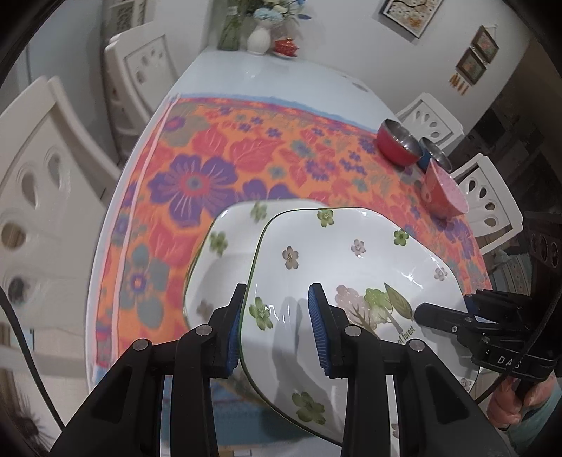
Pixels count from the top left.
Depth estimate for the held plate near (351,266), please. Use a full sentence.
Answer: The image puts the held plate near (351,266) at a depth of 6.5 inches.
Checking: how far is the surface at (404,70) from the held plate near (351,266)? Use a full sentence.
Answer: The surface at (404,70) and the held plate near (351,266) sit about 50.2 inches from each other.
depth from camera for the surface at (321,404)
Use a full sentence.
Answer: From the lens, the surface at (321,404) is about 3.3 inches away.
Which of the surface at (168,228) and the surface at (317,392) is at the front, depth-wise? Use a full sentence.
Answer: Out of the surface at (168,228) and the surface at (317,392), closest to the camera is the surface at (317,392).
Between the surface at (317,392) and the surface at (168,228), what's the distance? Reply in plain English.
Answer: Straight-line distance, the surface at (317,392) to the surface at (168,228): 7.9 inches.
